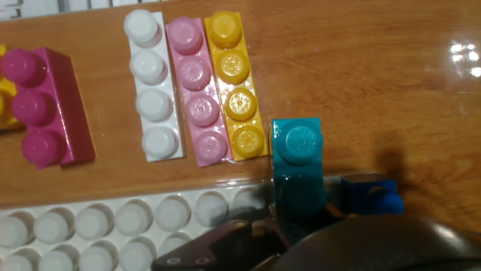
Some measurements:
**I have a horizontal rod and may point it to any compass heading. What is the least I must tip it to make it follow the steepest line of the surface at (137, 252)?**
Roughly 3°

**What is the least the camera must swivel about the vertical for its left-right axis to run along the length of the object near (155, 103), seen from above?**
Roughly 82°

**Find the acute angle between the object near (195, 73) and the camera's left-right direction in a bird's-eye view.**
Roughly 77°

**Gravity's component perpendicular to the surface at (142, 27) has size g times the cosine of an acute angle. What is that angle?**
Roughly 4°

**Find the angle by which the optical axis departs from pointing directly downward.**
Roughly 1°

